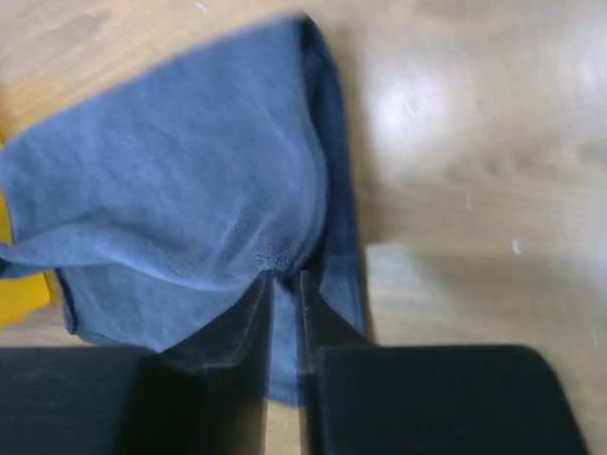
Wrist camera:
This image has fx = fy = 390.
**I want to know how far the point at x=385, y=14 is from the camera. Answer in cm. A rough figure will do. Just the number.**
16

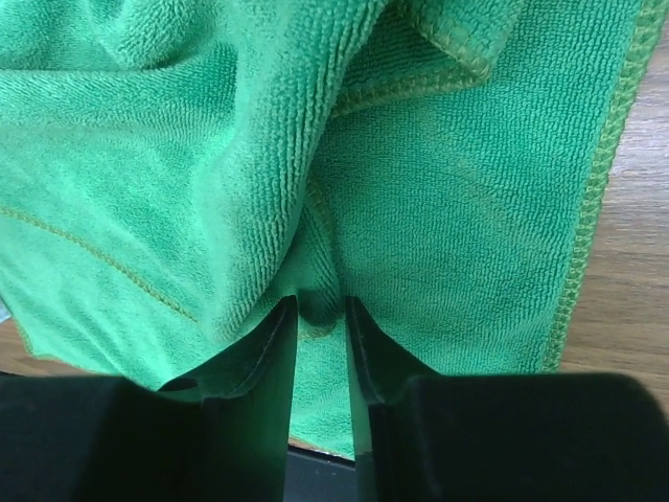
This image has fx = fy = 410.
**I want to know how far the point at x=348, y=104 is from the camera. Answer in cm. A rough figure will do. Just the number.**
11

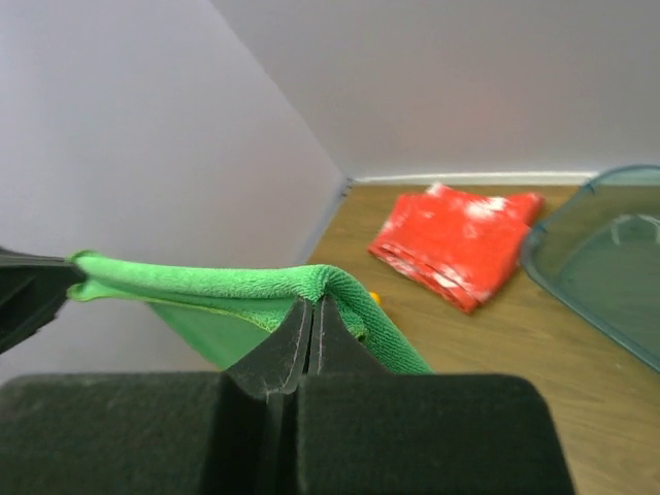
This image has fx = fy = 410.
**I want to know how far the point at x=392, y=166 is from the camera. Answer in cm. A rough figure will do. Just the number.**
102

